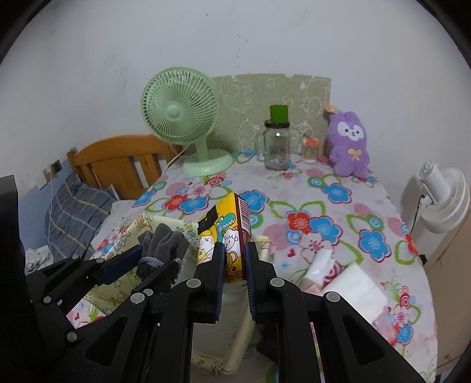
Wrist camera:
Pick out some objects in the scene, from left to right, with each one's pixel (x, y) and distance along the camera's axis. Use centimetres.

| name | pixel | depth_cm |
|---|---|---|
| wooden headboard | [104, 163] | 81.8 |
| green desk fan | [180, 105] | 37.4 |
| glass jar | [272, 145] | 47.8 |
| glass jar | [311, 147] | 50.6 |
| purple plush toy | [347, 135] | 43.4 |

